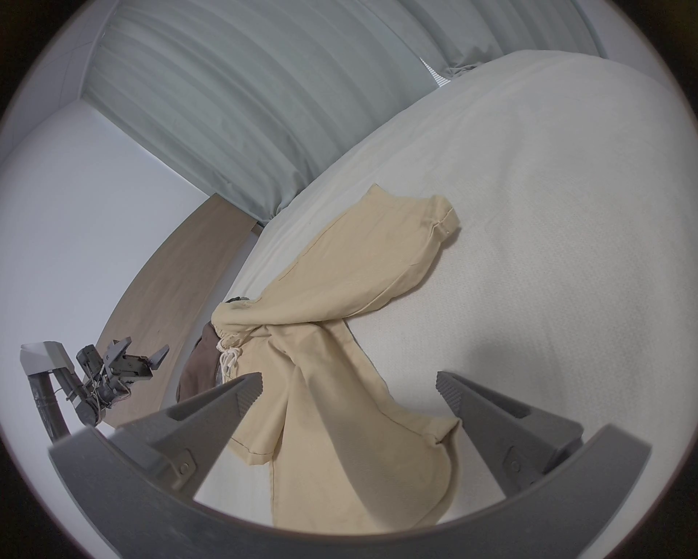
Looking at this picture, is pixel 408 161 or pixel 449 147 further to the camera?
pixel 408 161

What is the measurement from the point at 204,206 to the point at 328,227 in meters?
1.217

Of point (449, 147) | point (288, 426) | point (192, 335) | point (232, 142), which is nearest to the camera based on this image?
point (288, 426)

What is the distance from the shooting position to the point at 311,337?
0.177 m

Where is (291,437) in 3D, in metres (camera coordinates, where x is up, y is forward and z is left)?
(-0.133, 0.127, 0.049)

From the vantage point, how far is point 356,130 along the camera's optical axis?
33.82 inches

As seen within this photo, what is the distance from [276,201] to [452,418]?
1.403m

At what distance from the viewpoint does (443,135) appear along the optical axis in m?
0.264

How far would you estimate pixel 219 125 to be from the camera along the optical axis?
78.6 centimetres

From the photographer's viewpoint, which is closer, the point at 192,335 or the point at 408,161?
the point at 408,161

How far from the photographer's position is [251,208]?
124.0 cm

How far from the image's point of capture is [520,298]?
0.087 meters

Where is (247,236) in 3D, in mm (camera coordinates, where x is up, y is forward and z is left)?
(307, 1213, 712)

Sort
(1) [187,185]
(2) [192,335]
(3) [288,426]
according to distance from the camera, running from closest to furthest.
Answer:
(3) [288,426] < (2) [192,335] < (1) [187,185]

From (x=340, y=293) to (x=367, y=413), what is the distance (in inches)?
3.73

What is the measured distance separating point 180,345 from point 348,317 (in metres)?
0.979

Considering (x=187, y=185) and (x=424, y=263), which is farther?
(x=187, y=185)

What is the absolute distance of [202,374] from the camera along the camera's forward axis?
373 mm

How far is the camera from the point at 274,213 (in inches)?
49.95

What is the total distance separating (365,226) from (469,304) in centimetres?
18.8

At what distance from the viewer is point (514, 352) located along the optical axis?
0.077 meters

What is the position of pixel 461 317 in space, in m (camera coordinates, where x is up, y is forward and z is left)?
(-0.024, 0.111, -0.073)

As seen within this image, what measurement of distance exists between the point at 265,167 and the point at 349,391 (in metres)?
1.309
